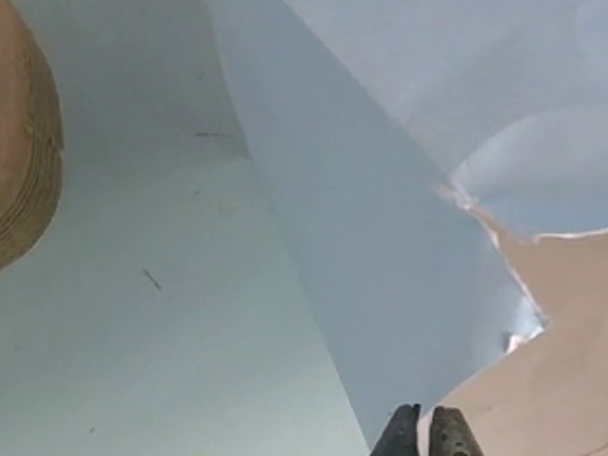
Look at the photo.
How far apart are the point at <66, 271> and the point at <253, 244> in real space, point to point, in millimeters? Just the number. 75
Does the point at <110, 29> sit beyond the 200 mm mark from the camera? yes
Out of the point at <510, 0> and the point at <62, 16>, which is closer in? point at <510, 0>
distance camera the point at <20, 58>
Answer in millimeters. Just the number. 296
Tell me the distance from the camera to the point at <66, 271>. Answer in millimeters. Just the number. 356
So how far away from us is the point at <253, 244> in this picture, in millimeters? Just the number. 360
